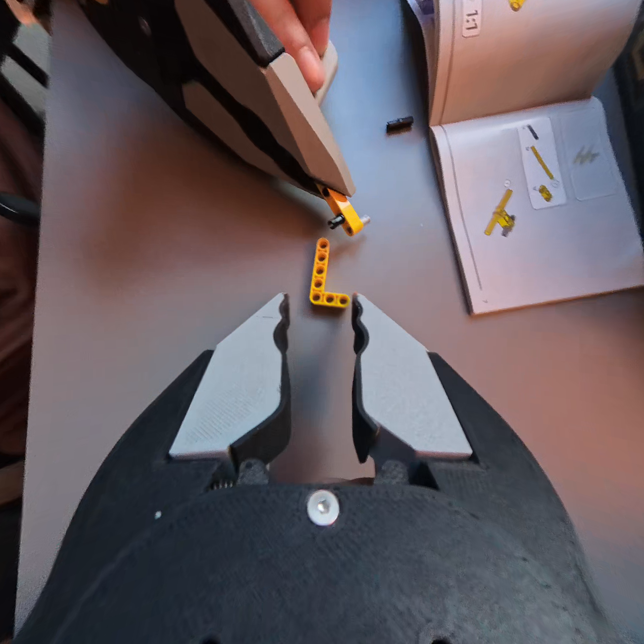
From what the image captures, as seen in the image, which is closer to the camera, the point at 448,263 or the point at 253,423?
the point at 253,423

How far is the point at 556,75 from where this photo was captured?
154 mm

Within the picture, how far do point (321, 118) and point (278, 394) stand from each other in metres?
0.12

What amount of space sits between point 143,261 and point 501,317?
223mm

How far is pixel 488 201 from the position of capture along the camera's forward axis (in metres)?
0.16

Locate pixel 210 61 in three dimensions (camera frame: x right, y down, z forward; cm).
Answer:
(-4.9, -11.3, 11.7)

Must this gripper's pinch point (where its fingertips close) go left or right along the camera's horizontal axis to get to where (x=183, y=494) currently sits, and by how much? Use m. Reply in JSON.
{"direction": "left", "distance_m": 0.028}

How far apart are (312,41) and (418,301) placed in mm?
138

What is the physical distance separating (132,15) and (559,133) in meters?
0.23

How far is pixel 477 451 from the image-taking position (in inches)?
2.50

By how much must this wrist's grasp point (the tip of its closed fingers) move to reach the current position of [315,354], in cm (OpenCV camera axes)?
(-0.3, 3.3, 0.9)

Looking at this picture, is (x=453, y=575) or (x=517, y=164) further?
(x=517, y=164)

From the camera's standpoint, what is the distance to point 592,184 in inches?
6.31

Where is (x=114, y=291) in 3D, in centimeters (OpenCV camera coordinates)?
(-13.2, -2.0, 17.2)

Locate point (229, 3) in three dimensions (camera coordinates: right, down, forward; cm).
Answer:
(-3.2, -11.1, 9.4)

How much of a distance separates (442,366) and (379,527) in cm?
5.5

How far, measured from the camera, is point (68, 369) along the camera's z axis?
0.551 ft

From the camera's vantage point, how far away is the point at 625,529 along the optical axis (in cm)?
14.2

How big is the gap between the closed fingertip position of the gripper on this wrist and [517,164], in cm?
14.4

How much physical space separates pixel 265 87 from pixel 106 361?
173mm

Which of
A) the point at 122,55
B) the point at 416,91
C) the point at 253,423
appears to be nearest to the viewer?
the point at 253,423

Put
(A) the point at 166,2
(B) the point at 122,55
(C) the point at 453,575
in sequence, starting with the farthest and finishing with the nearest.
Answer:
1. (B) the point at 122,55
2. (A) the point at 166,2
3. (C) the point at 453,575

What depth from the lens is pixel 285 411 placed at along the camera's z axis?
75 millimetres

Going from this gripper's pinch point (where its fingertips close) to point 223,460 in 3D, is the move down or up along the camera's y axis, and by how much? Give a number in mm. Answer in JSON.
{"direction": "down", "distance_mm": 46}

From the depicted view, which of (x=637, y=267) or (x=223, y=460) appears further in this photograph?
(x=637, y=267)

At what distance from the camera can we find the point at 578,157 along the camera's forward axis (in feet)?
0.53

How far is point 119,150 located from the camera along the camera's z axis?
0.598 feet
